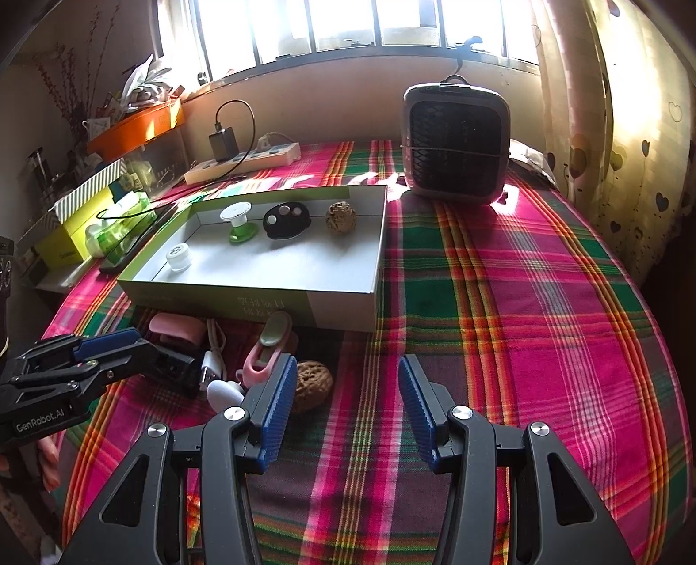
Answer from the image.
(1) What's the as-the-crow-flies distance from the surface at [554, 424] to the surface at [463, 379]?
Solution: 66 millimetres
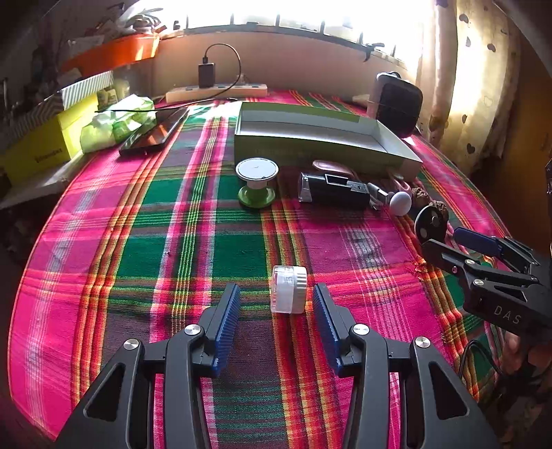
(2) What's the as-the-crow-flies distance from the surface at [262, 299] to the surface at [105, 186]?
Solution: 219 millimetres
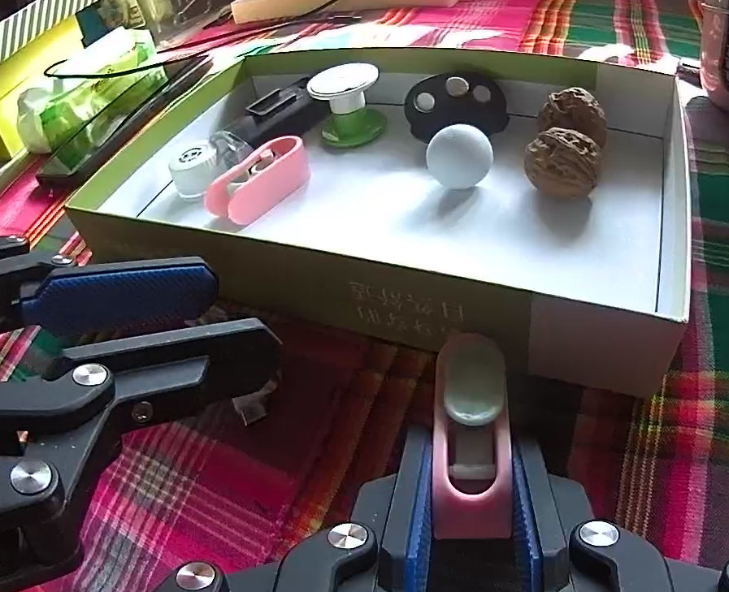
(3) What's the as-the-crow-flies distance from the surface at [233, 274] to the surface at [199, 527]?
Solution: 81 millimetres
